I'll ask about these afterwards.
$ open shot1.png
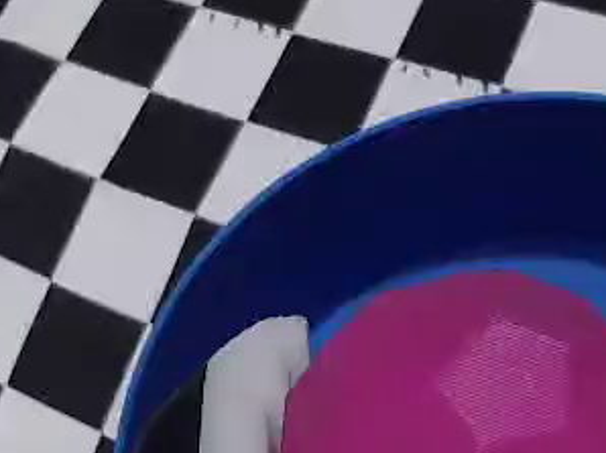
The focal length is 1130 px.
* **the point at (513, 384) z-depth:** 8.5cm
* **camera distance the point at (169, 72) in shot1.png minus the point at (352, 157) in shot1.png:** 6.1cm
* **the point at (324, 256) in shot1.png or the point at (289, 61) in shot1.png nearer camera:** the point at (324, 256) in shot1.png
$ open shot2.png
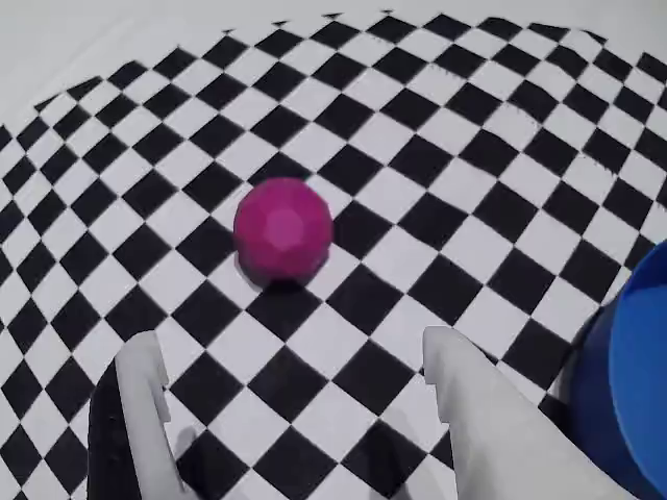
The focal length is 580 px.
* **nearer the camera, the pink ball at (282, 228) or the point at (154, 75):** the pink ball at (282, 228)
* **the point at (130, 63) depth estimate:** 27.3cm
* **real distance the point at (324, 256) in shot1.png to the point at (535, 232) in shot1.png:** 3.4cm
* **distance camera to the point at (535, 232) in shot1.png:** 16.7cm
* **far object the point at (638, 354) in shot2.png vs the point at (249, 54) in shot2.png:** the point at (249, 54) in shot2.png
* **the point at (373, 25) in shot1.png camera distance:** 19.9cm
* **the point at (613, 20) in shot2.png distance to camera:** 28.3cm
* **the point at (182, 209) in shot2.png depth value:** 22.0cm
